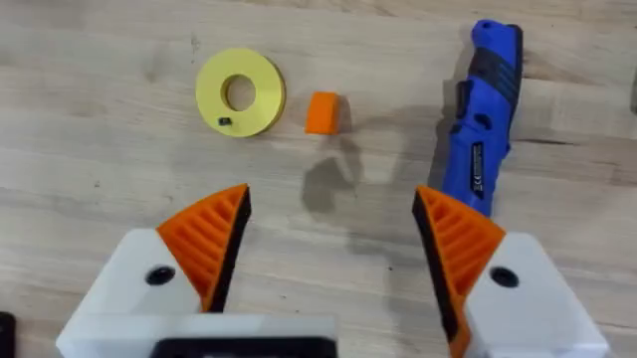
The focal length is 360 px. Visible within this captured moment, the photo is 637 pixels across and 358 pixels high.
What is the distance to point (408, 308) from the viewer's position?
1.269 feet

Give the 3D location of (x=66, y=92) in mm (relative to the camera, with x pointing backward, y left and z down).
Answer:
(-403, 285, -89)

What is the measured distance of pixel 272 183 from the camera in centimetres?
38.9

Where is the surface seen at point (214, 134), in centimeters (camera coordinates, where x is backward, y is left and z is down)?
(-39.0, 11.6, -4.1)

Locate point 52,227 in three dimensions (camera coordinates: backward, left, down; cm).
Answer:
(-41.9, 31.2, 6.2)

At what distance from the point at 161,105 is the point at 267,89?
4.82 inches

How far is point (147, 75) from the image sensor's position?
392 mm

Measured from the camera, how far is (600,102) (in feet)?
1.147

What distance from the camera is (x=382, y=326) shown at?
1.285 feet

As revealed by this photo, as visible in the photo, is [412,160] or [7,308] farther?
[7,308]

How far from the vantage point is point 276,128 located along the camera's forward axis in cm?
38.3

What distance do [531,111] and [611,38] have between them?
9.7cm

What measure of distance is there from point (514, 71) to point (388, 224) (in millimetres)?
185

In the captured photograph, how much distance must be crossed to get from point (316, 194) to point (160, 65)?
0.216m

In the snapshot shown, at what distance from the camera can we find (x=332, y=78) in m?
0.372

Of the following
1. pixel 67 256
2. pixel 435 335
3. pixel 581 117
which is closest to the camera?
pixel 581 117

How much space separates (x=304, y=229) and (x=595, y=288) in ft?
0.988

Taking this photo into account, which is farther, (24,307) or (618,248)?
(24,307)

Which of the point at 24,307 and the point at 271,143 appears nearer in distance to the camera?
the point at 271,143

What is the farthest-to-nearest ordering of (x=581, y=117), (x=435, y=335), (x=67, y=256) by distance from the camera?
1. (x=67, y=256)
2. (x=435, y=335)
3. (x=581, y=117)

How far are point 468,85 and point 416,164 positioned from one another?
90mm

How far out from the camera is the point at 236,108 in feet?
1.255

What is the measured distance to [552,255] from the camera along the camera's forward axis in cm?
36.7
